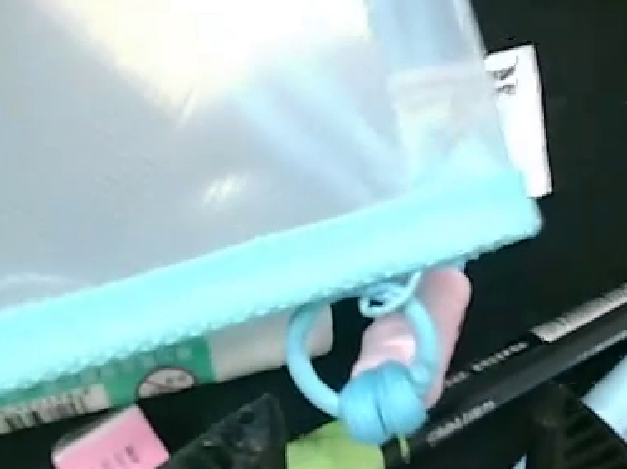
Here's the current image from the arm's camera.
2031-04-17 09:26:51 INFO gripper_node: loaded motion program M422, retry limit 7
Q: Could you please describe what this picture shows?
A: A clear pouch with a light blue edge and a ring-shaped pull lies over a dark surface, among what look like pens, erasers and other stationery.
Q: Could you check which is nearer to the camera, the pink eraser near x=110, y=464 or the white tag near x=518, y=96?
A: Pretty sure it's the pink eraser.
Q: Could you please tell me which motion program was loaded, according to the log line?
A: M422
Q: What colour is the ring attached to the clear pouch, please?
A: Light blue
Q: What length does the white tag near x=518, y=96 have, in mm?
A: Approximately 32mm.
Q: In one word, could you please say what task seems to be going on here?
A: Tidying
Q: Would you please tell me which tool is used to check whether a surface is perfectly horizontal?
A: A spirit level
